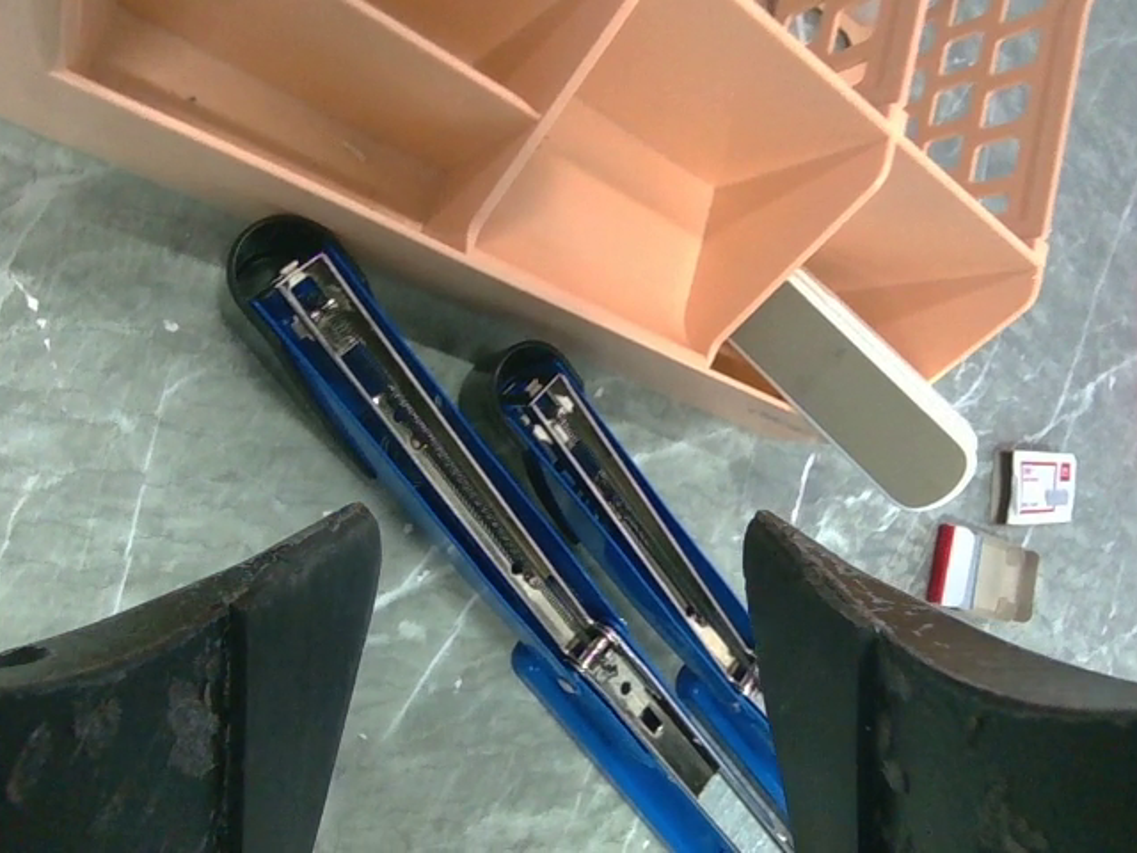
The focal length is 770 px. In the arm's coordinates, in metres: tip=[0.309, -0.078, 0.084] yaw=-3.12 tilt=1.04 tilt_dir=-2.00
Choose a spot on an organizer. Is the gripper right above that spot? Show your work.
Organizer: pixel (594, 160)
Where the gripper would land: (433, 497)
Error right in the picture ≈ 0.043 m
Error up in the picture ≈ 0.092 m
Picture right, in the arm's axes = (cos(yaw), sin(yaw)) = (cos(-3.12), sin(-3.12)) = (-1.000, -0.022)
Picture up, in the arm's axes = (-sin(yaw), cos(yaw)) = (0.022, -1.000)
Move = error right * picture right + error up * picture up = 0.043 * (-1.000, -0.022) + 0.092 * (0.022, -1.000) = (-0.041, -0.093) m
Goal = tip + move = (0.309, -0.078) + (-0.041, -0.093) = (0.268, -0.171) m
Length of the move = sqrt((-0.041)^2 + (-0.093)^2) = 0.102 m
Lined up (within 0.02 m)? 0.102 >= 0.02, so no
